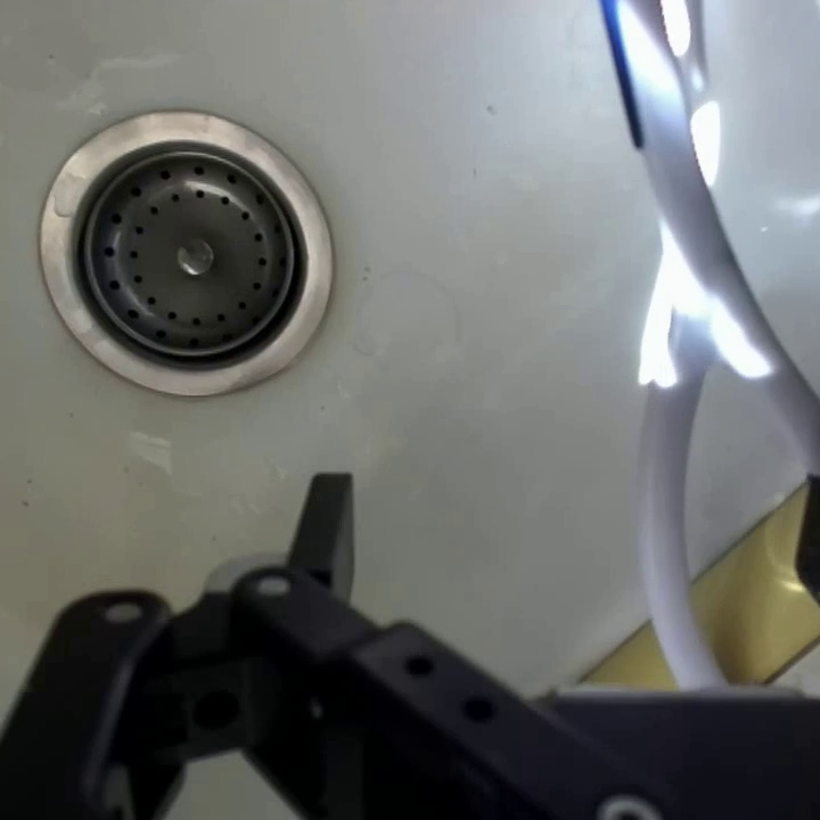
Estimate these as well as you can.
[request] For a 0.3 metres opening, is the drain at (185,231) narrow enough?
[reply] Yes
